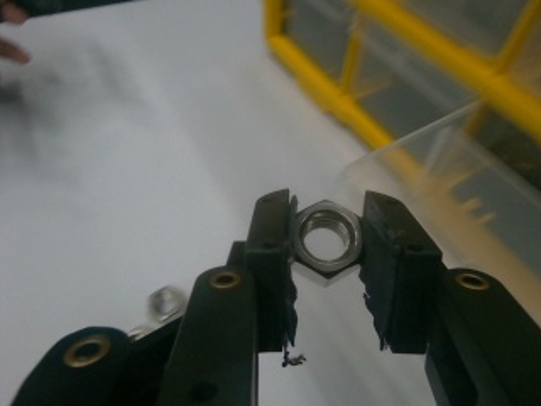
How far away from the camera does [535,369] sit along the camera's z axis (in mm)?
46

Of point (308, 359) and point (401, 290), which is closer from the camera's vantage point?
point (401, 290)

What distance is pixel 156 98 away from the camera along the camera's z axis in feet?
1.21

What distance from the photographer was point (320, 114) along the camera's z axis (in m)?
0.36

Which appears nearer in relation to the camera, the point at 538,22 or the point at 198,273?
the point at 538,22

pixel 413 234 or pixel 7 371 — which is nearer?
pixel 413 234

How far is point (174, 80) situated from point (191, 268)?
0.726ft

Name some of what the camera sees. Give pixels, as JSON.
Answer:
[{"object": "hex nut", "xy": [327, 239]}]

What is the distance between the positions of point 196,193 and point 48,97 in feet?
0.65

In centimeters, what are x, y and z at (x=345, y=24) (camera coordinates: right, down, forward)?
(6.2, -14.7, 29.9)

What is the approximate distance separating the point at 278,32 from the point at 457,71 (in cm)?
23.3

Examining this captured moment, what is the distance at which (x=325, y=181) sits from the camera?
309mm

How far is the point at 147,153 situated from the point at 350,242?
0.27m

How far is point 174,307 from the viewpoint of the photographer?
9.57 inches

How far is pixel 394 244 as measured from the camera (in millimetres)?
72

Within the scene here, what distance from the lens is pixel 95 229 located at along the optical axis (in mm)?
280

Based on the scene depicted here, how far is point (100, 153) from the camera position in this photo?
1.067ft

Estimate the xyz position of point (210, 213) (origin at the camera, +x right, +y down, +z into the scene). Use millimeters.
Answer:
(-46, 9, 289)
